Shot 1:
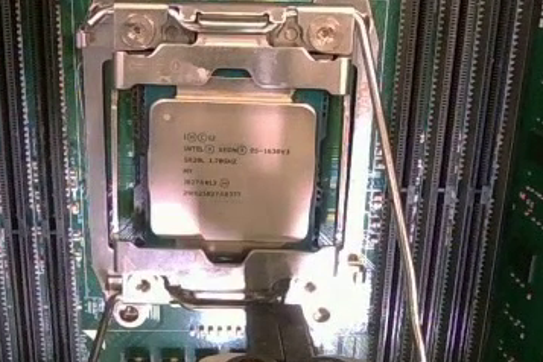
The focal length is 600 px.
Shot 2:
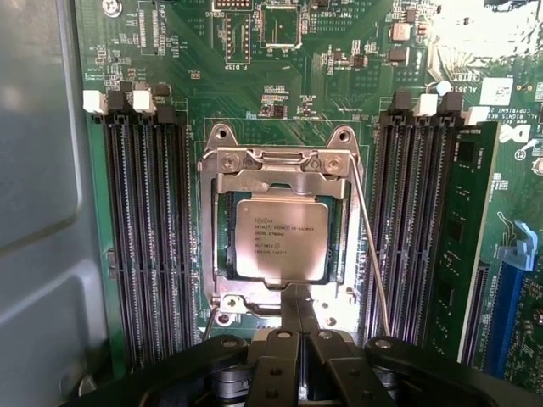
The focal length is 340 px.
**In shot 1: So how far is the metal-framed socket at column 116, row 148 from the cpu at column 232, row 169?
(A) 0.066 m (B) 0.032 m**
B

